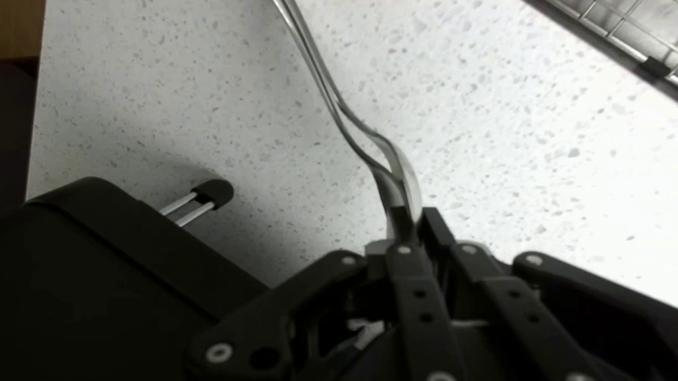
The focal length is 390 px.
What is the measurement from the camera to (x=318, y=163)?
0.22 m

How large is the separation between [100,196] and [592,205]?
0.23 m

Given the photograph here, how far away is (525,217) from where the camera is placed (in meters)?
0.19

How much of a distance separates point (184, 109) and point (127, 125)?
0.05 meters

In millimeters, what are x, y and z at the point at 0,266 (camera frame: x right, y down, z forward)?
(-125, 28, 145)

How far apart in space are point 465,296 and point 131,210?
155 mm

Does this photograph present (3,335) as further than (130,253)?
No

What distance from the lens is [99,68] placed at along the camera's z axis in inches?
9.70

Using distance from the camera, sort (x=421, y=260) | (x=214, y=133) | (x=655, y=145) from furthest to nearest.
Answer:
(x=214, y=133), (x=655, y=145), (x=421, y=260)

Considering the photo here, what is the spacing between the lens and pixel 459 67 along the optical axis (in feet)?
0.58

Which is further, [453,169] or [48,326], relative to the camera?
[453,169]

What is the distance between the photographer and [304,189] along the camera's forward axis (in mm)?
230

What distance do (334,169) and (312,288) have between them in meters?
0.12

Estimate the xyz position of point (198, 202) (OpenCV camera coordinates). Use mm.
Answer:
(-82, 7, 230)

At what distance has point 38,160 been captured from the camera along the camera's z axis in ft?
0.98

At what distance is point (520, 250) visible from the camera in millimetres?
200

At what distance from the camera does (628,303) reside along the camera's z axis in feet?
0.33

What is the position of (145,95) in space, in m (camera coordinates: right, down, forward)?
(-0.119, -0.058, 0.242)

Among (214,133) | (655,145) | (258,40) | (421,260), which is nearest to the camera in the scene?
(421,260)

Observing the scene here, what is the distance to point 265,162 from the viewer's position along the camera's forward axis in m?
0.23

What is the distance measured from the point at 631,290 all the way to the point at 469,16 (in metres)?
0.12

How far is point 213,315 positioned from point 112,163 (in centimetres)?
16.9

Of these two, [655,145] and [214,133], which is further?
[214,133]
